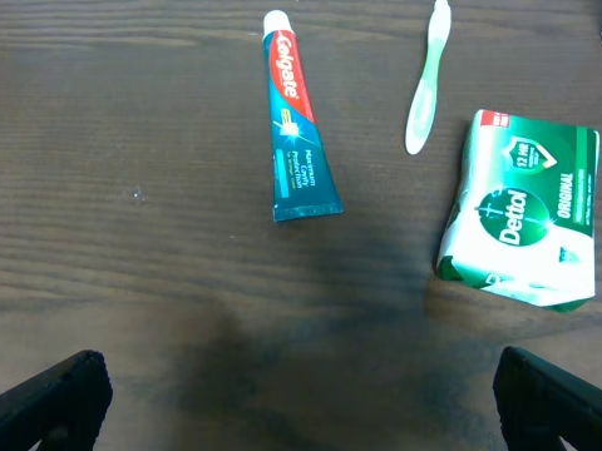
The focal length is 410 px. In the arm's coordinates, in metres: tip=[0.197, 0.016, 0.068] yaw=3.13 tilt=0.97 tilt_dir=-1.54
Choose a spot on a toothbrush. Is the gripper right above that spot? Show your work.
Toothbrush: pixel (423, 105)
Spot straight below the gripper: (301, 406)
Gap right in the image: about 0.069 m
Gap up in the image: about 0.155 m
Image right, in the arm's axes = (cos(yaw), sin(yaw)) = (cos(3.13), sin(3.13)) = (-1.000, 0.012)
Image up, in the arm's axes = (-sin(yaw), cos(yaw)) = (-0.012, -1.000)
Move = gap right * image right + gap up * image up = 0.069 * (-1.000, 0.012) + 0.155 * (-0.012, -1.000) = (-0.071, -0.154) m
Target = tip + move = (0.197, 0.016) + (-0.071, -0.154) = (0.126, -0.138) m
Length of the move = sqrt((-0.071)^2 + (-0.154)^2) = 0.170 m
Lined up (within 0.02 m)? 0.170 >= 0.02, so no
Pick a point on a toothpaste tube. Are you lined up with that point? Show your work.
Toothpaste tube: pixel (306, 196)
Spot straight below the gripper: (301, 406)
Gap right in the image: about 0.004 m
Gap up in the image: about 0.095 m
Image right, in the arm's axes = (cos(yaw), sin(yaw)) = (cos(3.13), sin(3.13)) = (-1.000, 0.012)
Image up, in the arm's axes = (-sin(yaw), cos(yaw)) = (-0.012, -1.000)
Move = gap right * image right + gap up * image up = 0.004 * (-1.000, 0.012) + 0.095 * (-0.012, -1.000) = (-0.005, -0.095) m
Target = tip + move = (0.197, 0.016) + (-0.005, -0.095) = (0.192, -0.079) m
Length of the move = sqrt((-0.005)^2 + (-0.095)^2) = 0.095 m
Lined up (within 0.02 m)? 0.095 >= 0.02, so no
